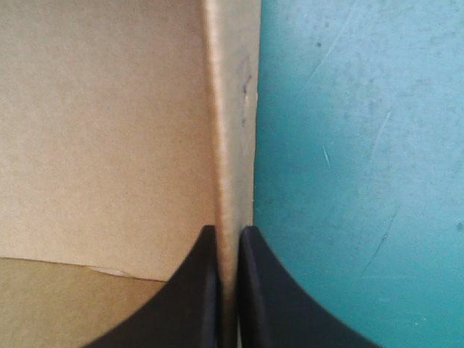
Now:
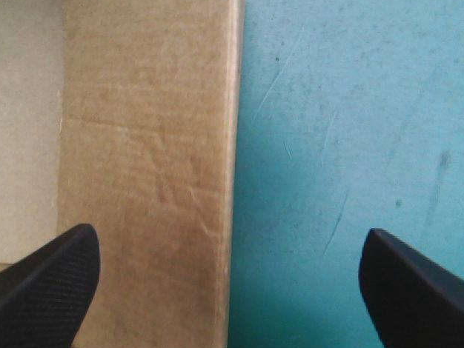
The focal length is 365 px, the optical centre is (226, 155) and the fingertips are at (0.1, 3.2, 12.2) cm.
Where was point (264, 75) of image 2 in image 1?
[302, 64]
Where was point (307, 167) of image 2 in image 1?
[350, 177]
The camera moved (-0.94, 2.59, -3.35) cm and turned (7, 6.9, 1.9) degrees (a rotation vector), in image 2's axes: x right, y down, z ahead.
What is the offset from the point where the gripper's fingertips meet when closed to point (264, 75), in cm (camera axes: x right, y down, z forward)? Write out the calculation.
In image 1: (302, 64)
Lens distortion: small
Corrected for the turn = (302, 64) rotated by (-7, -6.9, -1.9) degrees = (254, 110)
Shift in y = 110 − 75 = 35 px
Pixels from centre = 110 − 155 = -45 px
Depth = (focal length × move down − pixels from centre × move ahead) ÷ shift = (365 × 2.59 − (-45) × (-3.35)) ÷ 35 = (945.35 − 150.75) ÷ 35 = 794.6 ÷ 35 = 22.7 cm
Right of the camera = (x − centre x) × depth ÷ focal length = (264 − 226) × 22.7 ÷ 365 = 2.4 cm
Down from the camera = (y − centre y) × depth ÷ focal length = (75 − 155) × 22.7 ÷ 365 = -5.0 cm
From the fingertips = (right, down, depth) − fingertips = (2.4, -5.0, 22.7) − (0.1, 3.2, 12.2) = (2.3, -8.2, 10.5) cm
Is that point where the fingertips would close? no
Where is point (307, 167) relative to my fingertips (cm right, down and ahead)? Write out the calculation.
In image 1: (350, 177)
Lens distortion: small
Corrected for the turn = (350, 177) rotated by (-7, -6.9, -1.9) degrees = (305, 218)
Shift in y = 218 − 167 = 51 px
Pixels from centre = 218 − 155 = 63 px
Depth = (focal length × move down − pixels from centre × move ahead) ÷ shift = (365 × 2.59 − 63 × (-3.35)) ÷ 51 = (945.35 − (-211.05)) ÷ 51 = 1156.4 ÷ 51 = 22.7 cm
Right of the camera = (x − centre x) × depth ÷ focal length = (307 − 226) × 22.7 ÷ 365 = 5.0 cm
Down from the camera = (y − centre y) × depth ÷ focal length = (167 − 155) × 22.7 ÷ 365 = 0.7 cm
From the fingertips = (right, down, depth) − fingertips = (5.0, 0.7, 22.7) − (0.1, 3.2, 12.2) = (4.9, -2.5, 10.5) cm
Is that point where the fingertips would close? no
